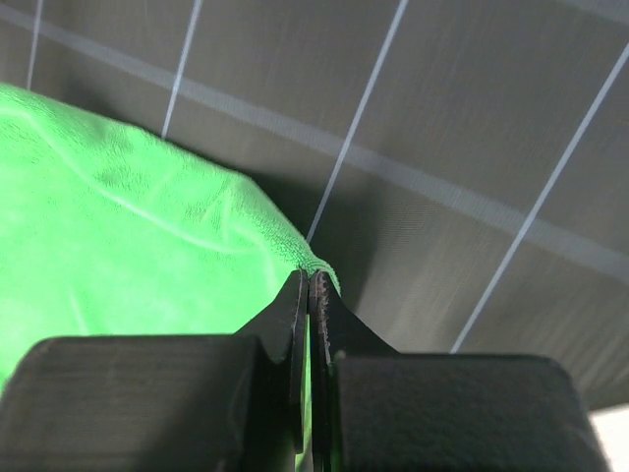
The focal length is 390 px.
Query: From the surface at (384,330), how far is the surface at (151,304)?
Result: They're about 151 mm apart.
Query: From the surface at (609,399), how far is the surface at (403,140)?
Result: They're about 182 mm apart.
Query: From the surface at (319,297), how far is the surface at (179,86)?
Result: They're about 179 mm apart.
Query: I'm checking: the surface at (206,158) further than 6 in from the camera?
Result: Yes.
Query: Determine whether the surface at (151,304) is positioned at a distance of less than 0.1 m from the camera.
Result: No.
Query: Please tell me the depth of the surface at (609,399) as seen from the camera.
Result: It's roughly 210 mm from the lens.
